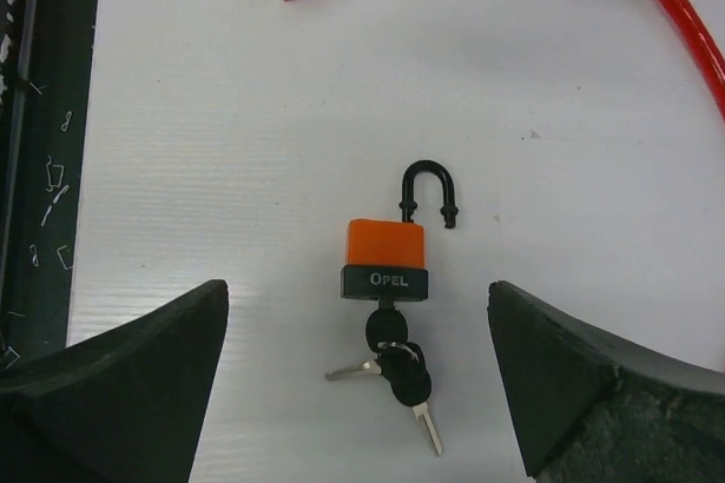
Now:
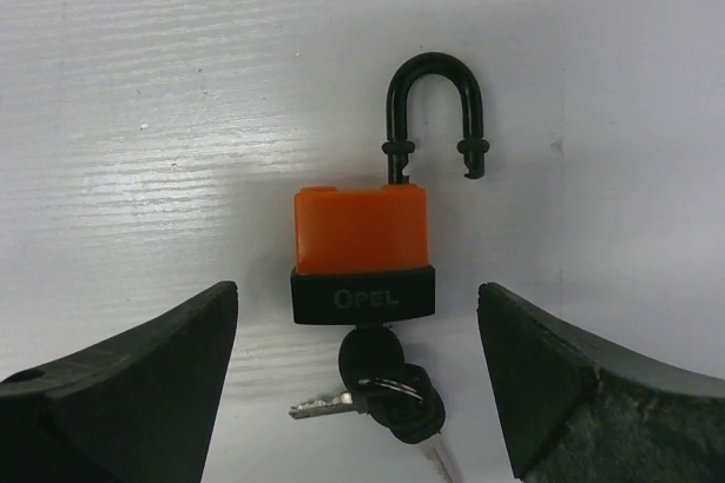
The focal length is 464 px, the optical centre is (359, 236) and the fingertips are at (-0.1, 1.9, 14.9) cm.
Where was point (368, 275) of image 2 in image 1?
[390, 266]
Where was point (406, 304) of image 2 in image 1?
[411, 288]
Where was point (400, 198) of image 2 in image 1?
[410, 228]
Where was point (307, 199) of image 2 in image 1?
[358, 222]
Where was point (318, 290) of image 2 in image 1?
[361, 272]
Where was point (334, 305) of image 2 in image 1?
[370, 282]
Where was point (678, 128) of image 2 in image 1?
[562, 216]
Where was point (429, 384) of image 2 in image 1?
[423, 359]
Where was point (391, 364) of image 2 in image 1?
[401, 336]
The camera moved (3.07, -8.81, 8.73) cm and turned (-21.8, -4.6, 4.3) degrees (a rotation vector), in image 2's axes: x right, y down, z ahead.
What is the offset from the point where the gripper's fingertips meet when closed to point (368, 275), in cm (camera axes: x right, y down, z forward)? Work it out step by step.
Same point in image 1: (390, 266)
Lens distortion: small
Without the rotation = (390, 266) rotated by (21.8, 4.6, -4.3) degrees = (426, 80)
Parallax in y = 80 − 275 = -195 px
Pixels from centre = 80 − 236 = -156 px
Depth = (focal length × move down − pixels from centre × move ahead) / parallax = (464 × (-8.81) − (-156) × 8.73) / (-195) = (-4087.84 − (-1361.88)) / (-195) = -2725.96 / (-195) = 14.0 cm
Right of the camera = (x − centre x) × depth / focal length = (368 − 359) × 14.0 / 464 = 0.3 cm
Down from the camera = (y − centre y) × depth / focal length = (275 − 236) × 14.0 / 464 = 1.2 cm
From the fingertips = (right, down, depth) − fingertips = (0.3, 1.2, 14.0) − (-0.1, 1.9, 14.9) = (0.4, -0.7, -0.9) cm
Is that point where the fingertips would close? maybe
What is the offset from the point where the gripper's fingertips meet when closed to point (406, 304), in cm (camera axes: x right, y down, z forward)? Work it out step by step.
Same point in image 1: (411, 288)
Lens distortion: small
Without the rotation = (411, 288) rotated by (21.8, 4.6, -4.3) degrees = (449, 102)
Parallax in y = 102 − 304 = -202 px
Pixels from centre = 102 − 236 = -134 px
Depth = (focal length × move down − pixels from centre × move ahead) / parallax = (464 × (-8.81) − (-134) × 8.73) / (-202) = (-4087.84 − (-1169.82)) / (-202) = -2918.02 / (-202) = 14.4 cm
Right of the camera = (x − centre x) × depth / focal length = (406 − 359) × 14.4 / 464 = 1.5 cm
Down from the camera = (y − centre y) × depth / focal length = (304 − 236) × 14.4 / 464 = 2.1 cm
From the fingertips = (right, down, depth) − fingertips = (1.5, 2.1, 14.4) − (-0.1, 1.9, 14.9) = (1.6, 0.2, -0.5) cm
Is that point where the fingertips would close? yes
